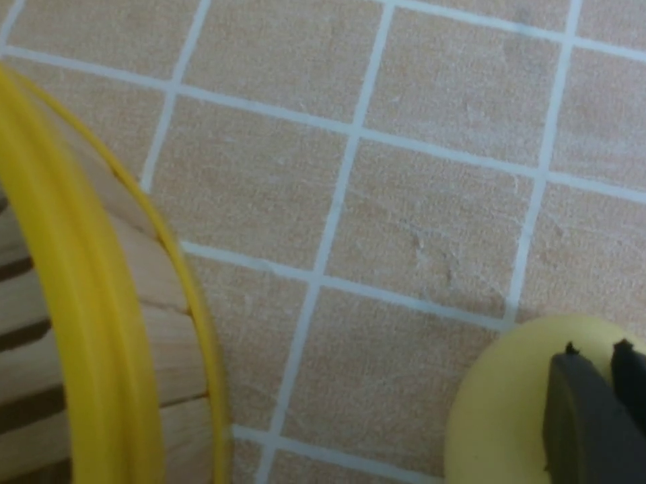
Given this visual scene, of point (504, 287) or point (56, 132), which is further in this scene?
point (504, 287)

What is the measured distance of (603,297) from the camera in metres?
0.141

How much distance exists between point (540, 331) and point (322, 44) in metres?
0.090

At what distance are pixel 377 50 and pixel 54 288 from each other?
107mm

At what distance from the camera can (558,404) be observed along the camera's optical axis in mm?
96

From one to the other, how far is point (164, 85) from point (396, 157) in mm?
62

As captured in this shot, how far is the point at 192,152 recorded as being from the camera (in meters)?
0.155

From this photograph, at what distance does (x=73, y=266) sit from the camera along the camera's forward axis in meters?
0.082

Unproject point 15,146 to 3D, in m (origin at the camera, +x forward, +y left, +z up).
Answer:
(0.086, 0.041, 0.013)

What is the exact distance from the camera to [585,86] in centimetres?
15.1

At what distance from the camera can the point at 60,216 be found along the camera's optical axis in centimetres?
8.4

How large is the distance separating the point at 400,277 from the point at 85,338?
0.270 ft

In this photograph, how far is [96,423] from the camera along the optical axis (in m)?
0.076

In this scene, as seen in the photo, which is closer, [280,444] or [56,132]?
[56,132]

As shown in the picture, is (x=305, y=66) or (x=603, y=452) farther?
(x=305, y=66)

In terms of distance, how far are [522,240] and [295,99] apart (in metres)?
0.067

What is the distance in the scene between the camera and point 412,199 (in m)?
0.149

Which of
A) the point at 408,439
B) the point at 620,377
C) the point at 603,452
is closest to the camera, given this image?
the point at 603,452

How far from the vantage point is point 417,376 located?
5.49 inches

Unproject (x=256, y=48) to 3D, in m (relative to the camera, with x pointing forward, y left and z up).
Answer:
(0.160, 0.017, 0.050)

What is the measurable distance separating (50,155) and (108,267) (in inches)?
0.71

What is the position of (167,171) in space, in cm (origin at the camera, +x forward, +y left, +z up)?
(15.4, 3.8, 1.7)

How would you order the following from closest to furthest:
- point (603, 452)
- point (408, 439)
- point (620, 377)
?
point (603, 452)
point (620, 377)
point (408, 439)
